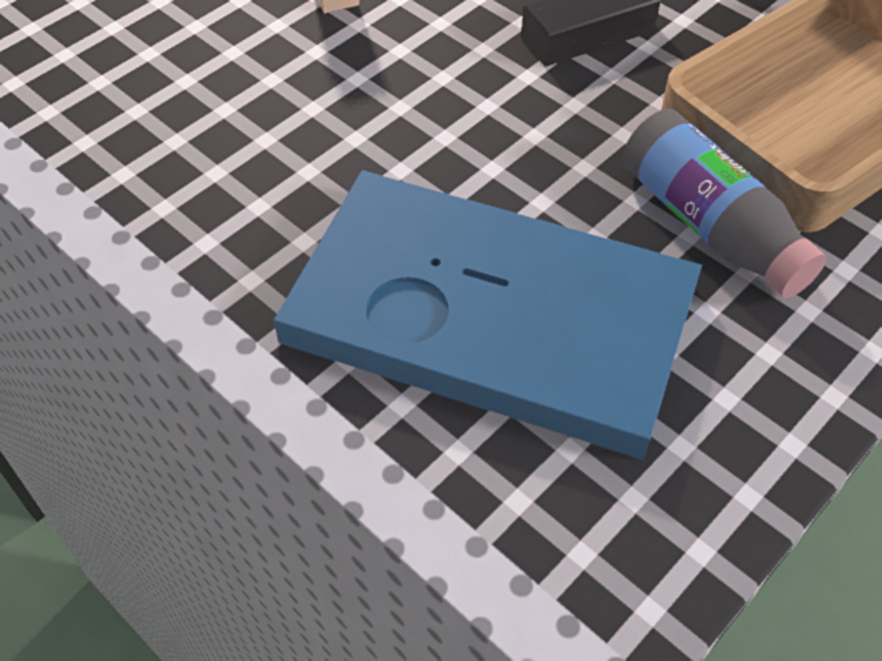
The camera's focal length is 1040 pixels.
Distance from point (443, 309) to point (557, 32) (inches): 9 inches
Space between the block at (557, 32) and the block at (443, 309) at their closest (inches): 6 inches
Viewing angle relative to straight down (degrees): 36 degrees
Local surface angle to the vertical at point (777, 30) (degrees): 0 degrees
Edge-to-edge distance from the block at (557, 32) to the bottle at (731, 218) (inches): 4 inches
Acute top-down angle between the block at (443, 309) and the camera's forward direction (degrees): 70 degrees
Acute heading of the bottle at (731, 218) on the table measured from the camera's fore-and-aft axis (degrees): 34 degrees
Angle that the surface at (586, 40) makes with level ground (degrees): 90 degrees
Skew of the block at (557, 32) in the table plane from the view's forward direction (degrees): 64 degrees
